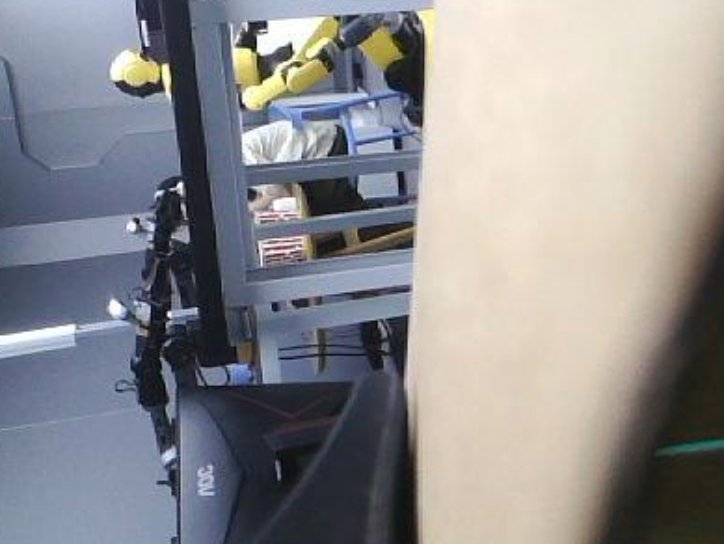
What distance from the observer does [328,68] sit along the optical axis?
129.60 inches

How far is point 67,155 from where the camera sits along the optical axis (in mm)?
5115

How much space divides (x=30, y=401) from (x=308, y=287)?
2478 millimetres

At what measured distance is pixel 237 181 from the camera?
5.700ft

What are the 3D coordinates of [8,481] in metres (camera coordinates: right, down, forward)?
(-1.308, 0.770, 3.607)

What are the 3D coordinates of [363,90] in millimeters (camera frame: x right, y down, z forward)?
(6, -713, 3568)

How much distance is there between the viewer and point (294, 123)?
3501mm

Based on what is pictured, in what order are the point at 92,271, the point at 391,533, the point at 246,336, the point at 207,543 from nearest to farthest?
the point at 391,533, the point at 207,543, the point at 246,336, the point at 92,271

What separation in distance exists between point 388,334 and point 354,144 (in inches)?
56.14

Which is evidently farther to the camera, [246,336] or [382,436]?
[246,336]

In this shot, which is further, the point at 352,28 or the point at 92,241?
the point at 92,241

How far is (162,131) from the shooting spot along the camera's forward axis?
508.2 cm

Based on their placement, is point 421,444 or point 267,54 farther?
point 267,54

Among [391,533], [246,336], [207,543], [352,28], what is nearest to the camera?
[391,533]

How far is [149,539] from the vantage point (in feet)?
10.835

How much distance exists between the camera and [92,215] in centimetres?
527.1

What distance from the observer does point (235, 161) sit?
5.641 feet

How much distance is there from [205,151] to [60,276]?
374.8 centimetres

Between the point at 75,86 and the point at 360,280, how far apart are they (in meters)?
3.505

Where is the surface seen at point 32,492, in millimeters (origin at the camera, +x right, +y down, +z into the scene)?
(-1196, 797, 3538)

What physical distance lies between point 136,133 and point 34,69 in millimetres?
605

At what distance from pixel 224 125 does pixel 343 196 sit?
188.1 centimetres

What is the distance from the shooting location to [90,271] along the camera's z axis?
5209 millimetres
